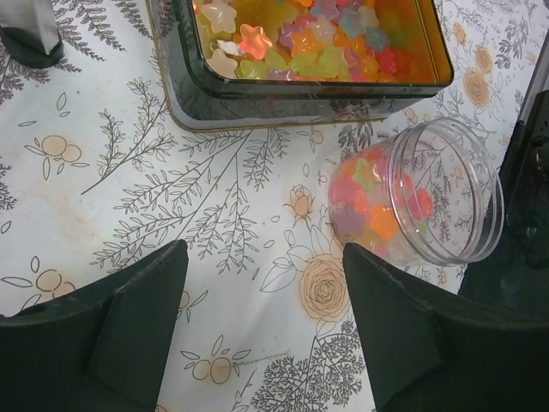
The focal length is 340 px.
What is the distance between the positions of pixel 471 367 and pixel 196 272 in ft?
0.450

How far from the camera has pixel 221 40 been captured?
19.4 cm

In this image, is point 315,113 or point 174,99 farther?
point 315,113

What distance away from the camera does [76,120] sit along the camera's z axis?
0.159m

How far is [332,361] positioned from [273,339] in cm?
4.4

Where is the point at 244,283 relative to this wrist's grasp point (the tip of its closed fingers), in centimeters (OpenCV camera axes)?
(-1.1, 2.3, 3.5)

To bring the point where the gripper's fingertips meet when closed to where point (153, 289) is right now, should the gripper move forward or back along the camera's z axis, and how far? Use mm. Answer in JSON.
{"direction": "back", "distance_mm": 40}

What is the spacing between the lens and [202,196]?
0.182 meters

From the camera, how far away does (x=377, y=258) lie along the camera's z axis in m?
0.121

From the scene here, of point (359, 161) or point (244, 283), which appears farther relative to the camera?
point (359, 161)

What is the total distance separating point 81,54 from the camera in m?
0.165

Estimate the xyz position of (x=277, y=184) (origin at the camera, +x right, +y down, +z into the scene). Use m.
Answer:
(0.006, -0.015, 0.204)

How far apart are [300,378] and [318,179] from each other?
0.392 ft

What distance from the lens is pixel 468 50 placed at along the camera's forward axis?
327mm

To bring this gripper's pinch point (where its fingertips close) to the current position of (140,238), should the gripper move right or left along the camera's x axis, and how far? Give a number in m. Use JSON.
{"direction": "left", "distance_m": 0.061}

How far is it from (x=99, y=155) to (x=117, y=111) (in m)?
0.025

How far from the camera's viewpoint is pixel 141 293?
0.324 feet

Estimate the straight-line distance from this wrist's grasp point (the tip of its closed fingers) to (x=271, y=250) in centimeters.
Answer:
4.6

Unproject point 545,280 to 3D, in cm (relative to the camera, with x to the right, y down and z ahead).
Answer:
(27.1, 6.9, 32.4)

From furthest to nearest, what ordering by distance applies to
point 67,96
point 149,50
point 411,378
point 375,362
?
point 149,50
point 67,96
point 375,362
point 411,378

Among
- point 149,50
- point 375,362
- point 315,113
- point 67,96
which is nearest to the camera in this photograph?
point 375,362

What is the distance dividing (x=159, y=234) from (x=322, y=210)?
10.3cm

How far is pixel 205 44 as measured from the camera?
7.47 inches

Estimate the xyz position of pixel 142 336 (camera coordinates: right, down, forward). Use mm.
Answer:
(-37, 38, 100)

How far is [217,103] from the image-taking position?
5.98 inches

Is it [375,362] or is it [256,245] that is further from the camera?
[256,245]

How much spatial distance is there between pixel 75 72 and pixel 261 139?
0.334 ft
